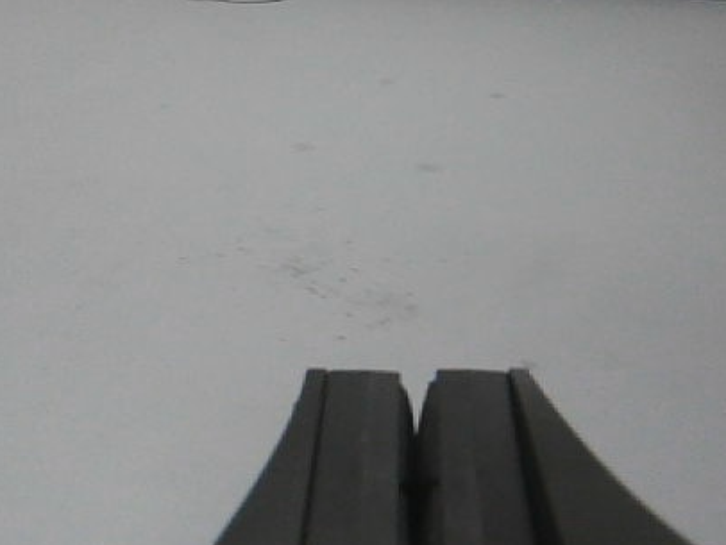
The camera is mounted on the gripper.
Query: So is the spot at pixel (211, 170) further from the camera than 90 cm, would you say?
A: No
B: Yes
Result: B
Query: By what amount is the spot at pixel (213, 140) deeper than the spot at pixel (571, 540)?
A: 352 cm
B: 223 cm
Result: B
Query: Could you estimate how far the spot at pixel (585, 394) is from the camera?
A: 82 cm
B: 140 cm
Result: B
Query: how far is the spot at pixel (38, 111) from the spot at pixel (585, 394) in real life
A: 189 cm
B: 336 cm
Result: A
Query: Say which is nearer to the lens: the spot at pixel (644, 68) or the spot at pixel (265, 338).
A: the spot at pixel (644, 68)
B: the spot at pixel (265, 338)
Result: B
Query: Estimate depth: the spot at pixel (38, 111).
A: 261 cm
B: 417 cm
Result: A
